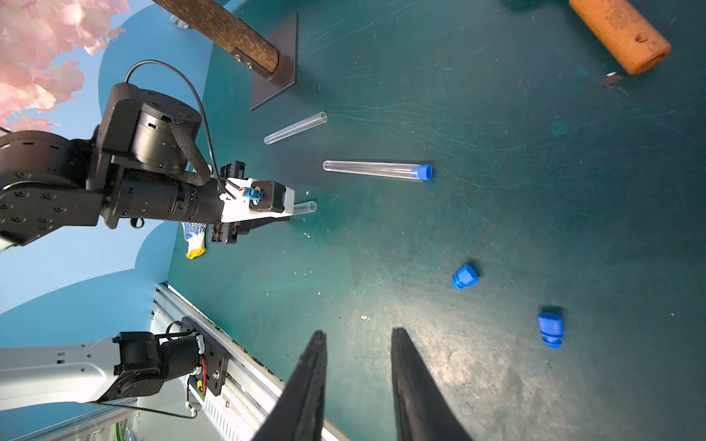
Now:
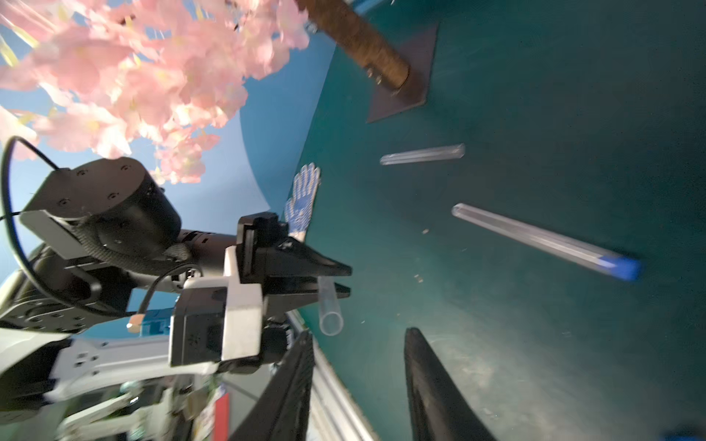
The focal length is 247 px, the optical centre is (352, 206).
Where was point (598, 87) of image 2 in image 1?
[400, 51]
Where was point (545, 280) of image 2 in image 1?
[386, 199]
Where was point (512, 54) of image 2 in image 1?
[349, 33]
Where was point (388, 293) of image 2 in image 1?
[284, 257]
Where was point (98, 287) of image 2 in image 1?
moved
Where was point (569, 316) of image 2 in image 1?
[402, 220]
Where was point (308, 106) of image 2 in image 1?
hidden
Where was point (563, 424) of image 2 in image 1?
[406, 299]
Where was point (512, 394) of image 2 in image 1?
[376, 295]
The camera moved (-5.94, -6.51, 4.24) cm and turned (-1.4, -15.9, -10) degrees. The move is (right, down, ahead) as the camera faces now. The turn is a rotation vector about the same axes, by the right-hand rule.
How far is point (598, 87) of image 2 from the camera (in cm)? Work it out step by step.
Match in image 1: (400, 51)
Lens distortion: small, but non-square pixels can throw off triangulation
Estimated depth ≈ 23.5 cm
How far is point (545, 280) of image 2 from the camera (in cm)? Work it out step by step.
Match in image 1: (386, 199)
Lens distortion: small
With the camera's turn undone = (386, 199) rotated by (1.4, 15.9, 10) degrees = (462, 205)
Parallax in x = 462 - 545 = -83 px
Pixels from centre = 462 - 352 = 110 px
Depth = (focal length · move right - pixels from centre · move ahead) / parallax = (247 · (-5.94) - 110 · 4.24) / (-83) = (-1467.18 - 466.4) / (-83) = -1933.58 / (-83) = 23.3 cm
